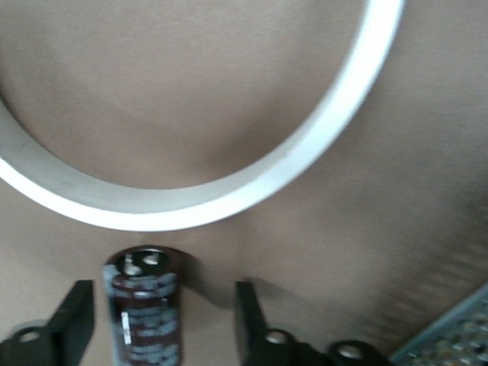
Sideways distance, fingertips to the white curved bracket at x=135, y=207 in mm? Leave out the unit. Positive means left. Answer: 8
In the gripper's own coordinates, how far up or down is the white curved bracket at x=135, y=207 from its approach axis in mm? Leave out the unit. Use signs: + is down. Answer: -49
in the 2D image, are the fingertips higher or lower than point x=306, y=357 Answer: higher
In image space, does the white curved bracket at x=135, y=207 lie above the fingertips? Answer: yes
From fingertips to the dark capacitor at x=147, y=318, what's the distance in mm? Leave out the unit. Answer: 21
